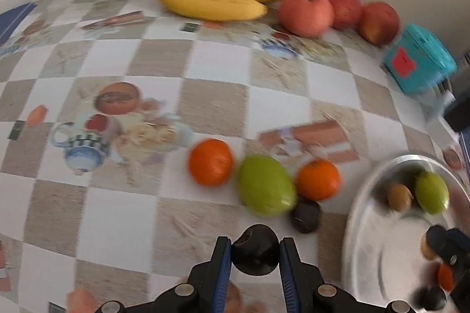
- Work out which of the round steel tray and the green fruit at pixel (266, 188) is closer to the camera.
A) the round steel tray
B) the green fruit
- B)
